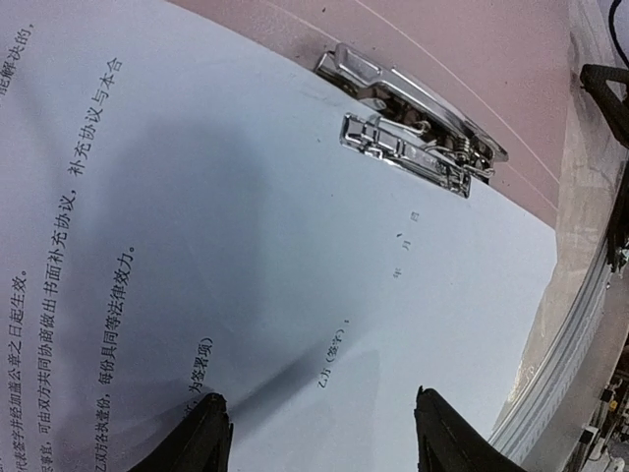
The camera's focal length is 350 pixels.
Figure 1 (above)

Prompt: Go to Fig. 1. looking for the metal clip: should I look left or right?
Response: right

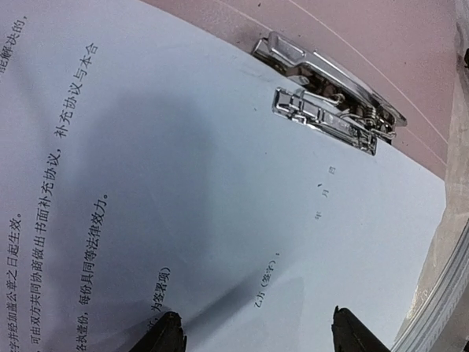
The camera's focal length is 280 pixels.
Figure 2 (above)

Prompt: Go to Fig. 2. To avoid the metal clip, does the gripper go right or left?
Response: left

